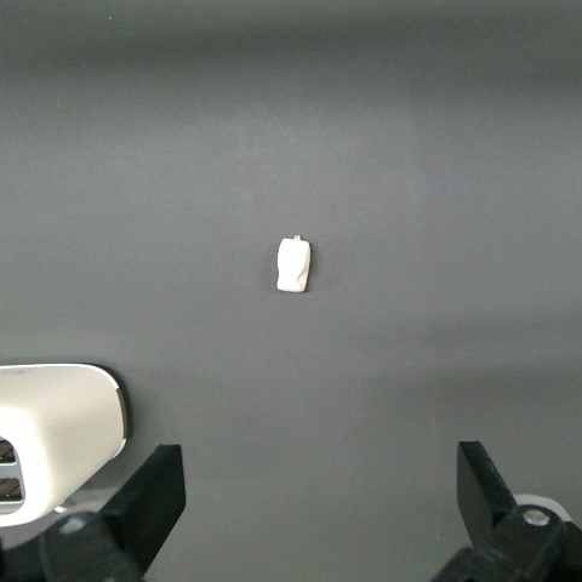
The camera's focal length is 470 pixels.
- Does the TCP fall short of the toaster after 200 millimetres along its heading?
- Yes
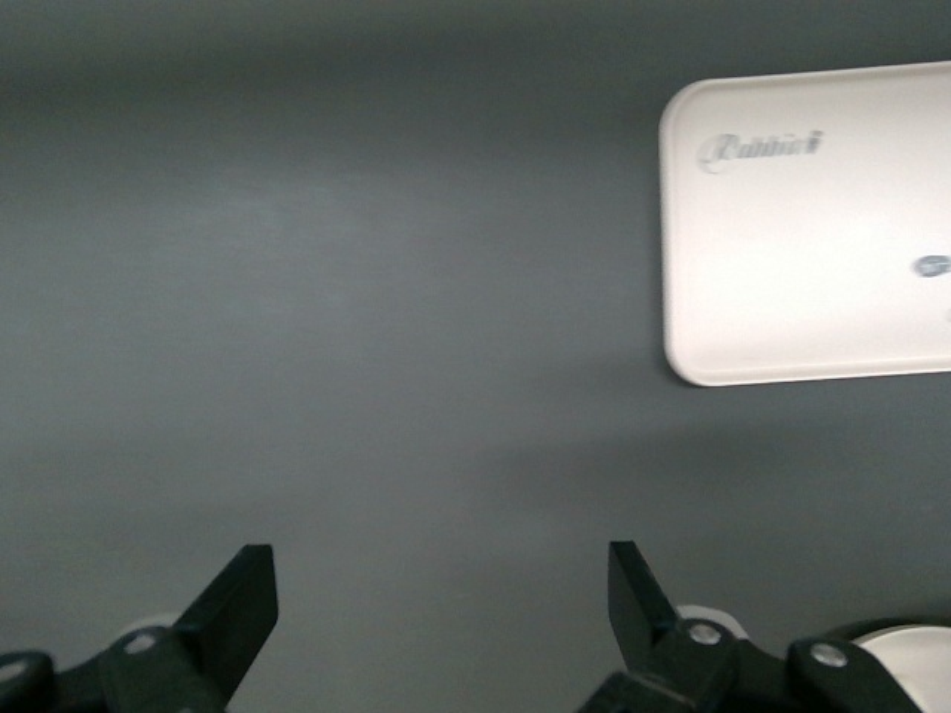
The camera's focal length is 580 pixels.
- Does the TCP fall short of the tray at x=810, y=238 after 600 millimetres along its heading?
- No
